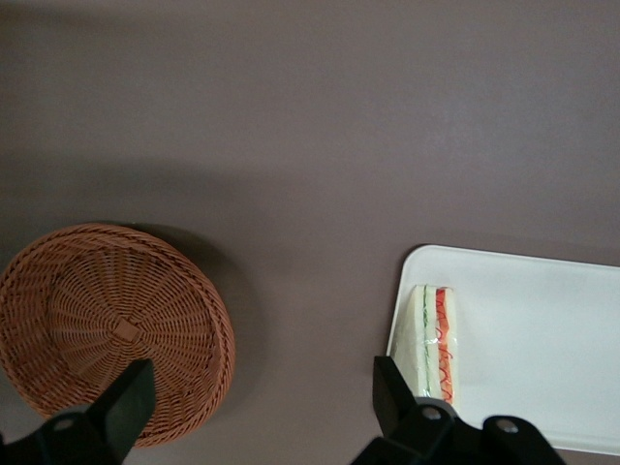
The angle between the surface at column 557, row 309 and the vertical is 90°.
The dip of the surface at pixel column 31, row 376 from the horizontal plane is 59°.
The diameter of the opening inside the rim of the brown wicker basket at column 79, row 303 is 26.3 centimetres.
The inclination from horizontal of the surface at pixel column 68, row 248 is 62°.
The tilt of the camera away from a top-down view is 13°.
